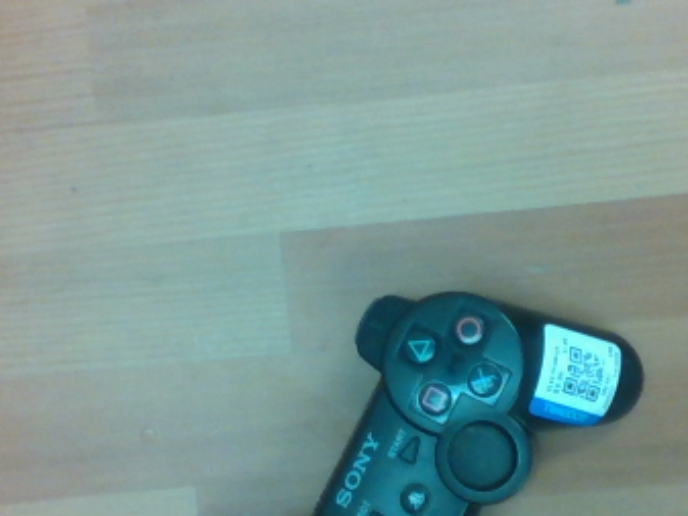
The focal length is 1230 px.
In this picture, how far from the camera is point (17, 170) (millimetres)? 450
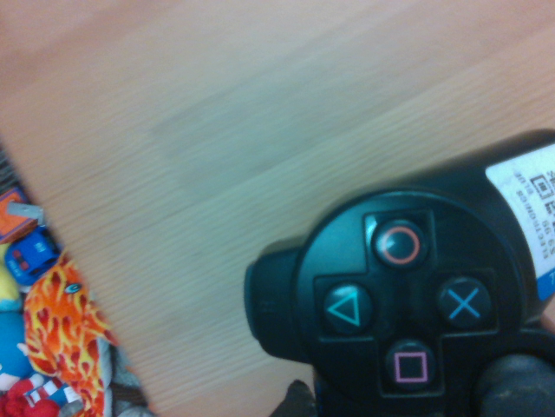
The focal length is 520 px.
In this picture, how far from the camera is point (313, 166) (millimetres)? 252
